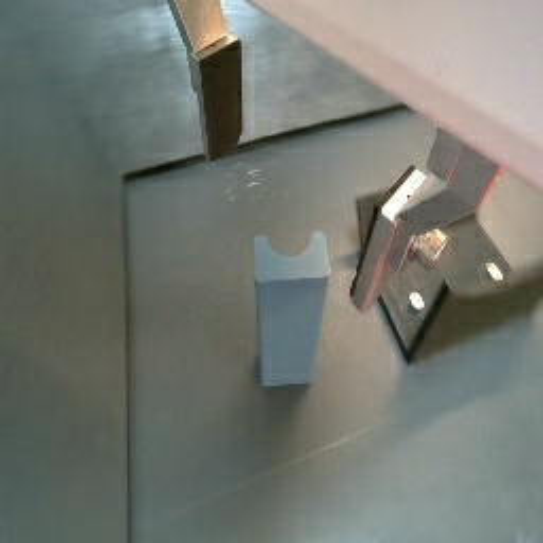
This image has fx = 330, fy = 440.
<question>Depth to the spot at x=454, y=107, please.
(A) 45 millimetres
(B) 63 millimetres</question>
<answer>B</answer>
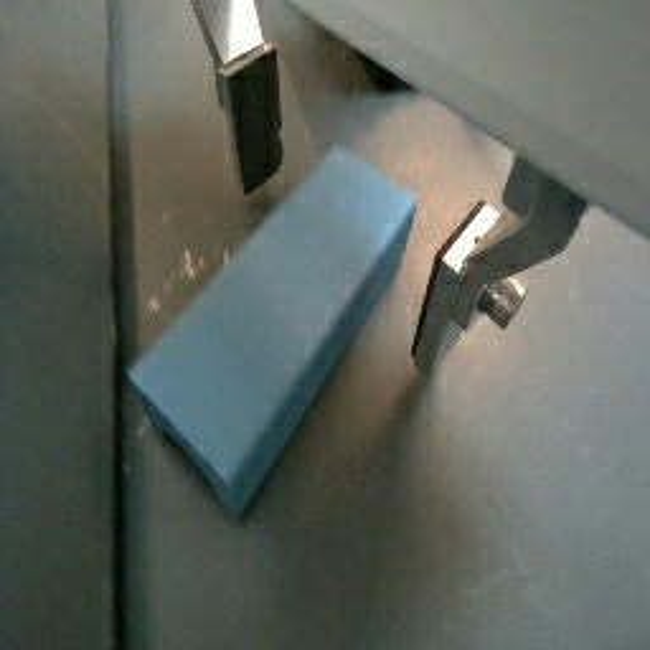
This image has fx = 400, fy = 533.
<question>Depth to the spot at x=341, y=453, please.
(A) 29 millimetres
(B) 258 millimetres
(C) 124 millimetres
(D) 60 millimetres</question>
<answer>C</answer>
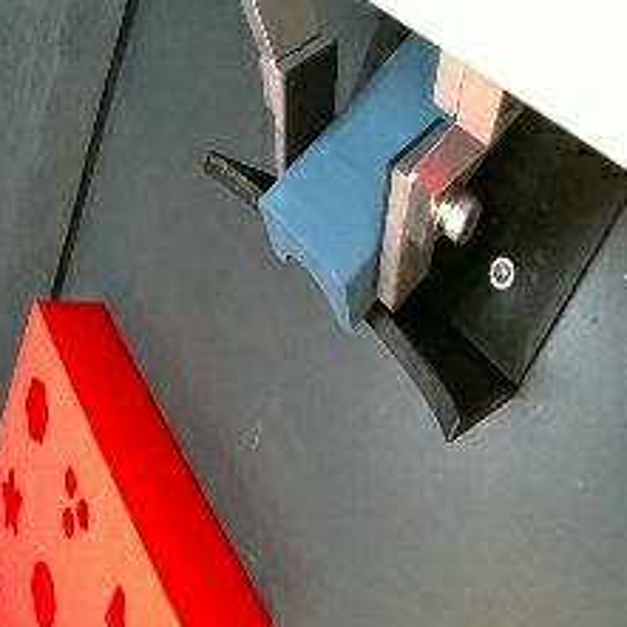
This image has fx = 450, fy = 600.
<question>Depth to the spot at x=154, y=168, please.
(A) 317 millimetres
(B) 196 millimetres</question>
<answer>A</answer>
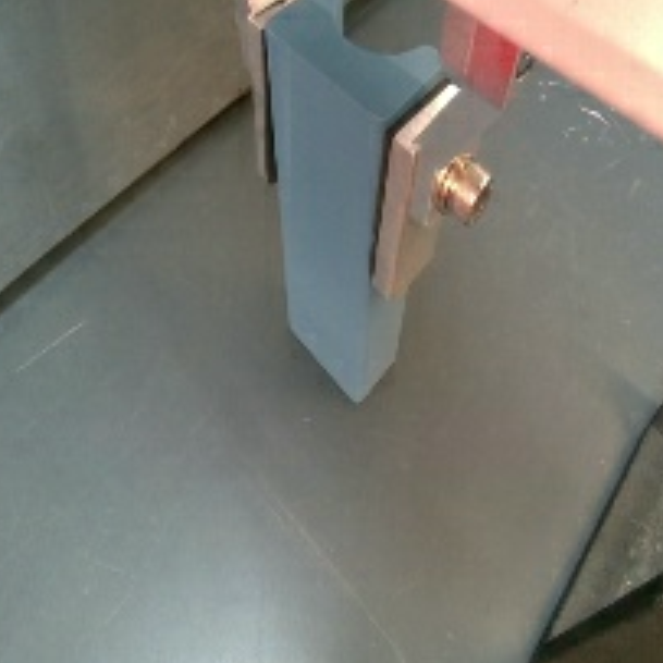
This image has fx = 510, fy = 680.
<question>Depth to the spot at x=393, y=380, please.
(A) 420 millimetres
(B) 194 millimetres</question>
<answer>B</answer>
